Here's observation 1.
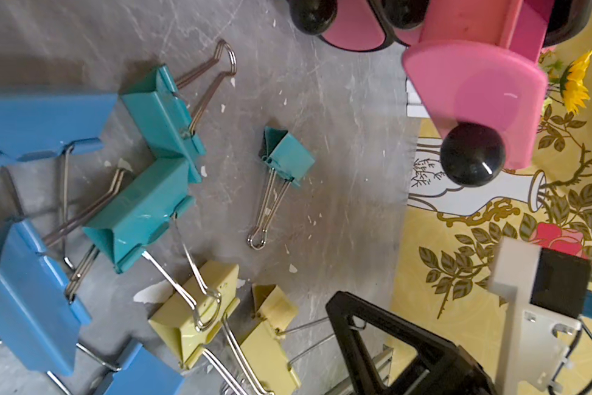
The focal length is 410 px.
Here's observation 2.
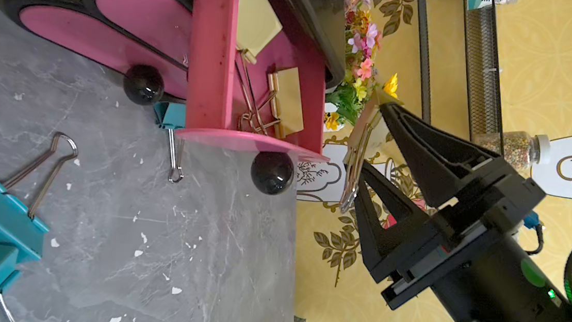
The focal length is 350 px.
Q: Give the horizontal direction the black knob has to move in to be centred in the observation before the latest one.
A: left
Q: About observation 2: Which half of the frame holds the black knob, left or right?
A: left
